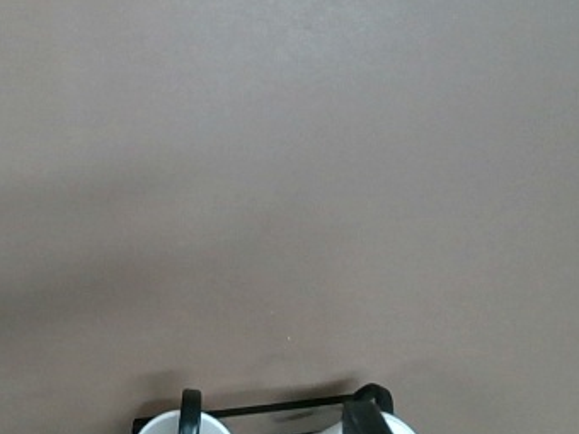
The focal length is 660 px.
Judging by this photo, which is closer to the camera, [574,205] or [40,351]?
[40,351]

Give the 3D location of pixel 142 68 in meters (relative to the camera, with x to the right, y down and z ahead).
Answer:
(-0.131, -0.132, 0.569)

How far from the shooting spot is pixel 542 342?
0.677m

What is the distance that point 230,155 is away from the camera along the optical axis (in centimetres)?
59.6

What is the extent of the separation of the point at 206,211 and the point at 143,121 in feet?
0.330

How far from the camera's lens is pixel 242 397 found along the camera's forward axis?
647mm

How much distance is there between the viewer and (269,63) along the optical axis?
585mm

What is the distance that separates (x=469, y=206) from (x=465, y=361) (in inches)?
5.97

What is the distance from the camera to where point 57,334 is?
1.993ft

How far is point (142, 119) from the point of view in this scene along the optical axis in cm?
57.8

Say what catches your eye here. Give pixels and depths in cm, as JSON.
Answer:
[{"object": "black rack", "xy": [259, 409], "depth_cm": 65.0}]

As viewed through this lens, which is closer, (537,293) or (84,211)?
(84,211)

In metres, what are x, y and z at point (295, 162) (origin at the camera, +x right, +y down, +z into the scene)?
(0.004, -0.050, 0.606)

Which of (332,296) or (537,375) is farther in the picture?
(537,375)

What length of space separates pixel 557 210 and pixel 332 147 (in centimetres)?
21.9

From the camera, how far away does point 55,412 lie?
2.044 ft

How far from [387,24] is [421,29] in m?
0.031

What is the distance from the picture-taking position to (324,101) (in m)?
0.599
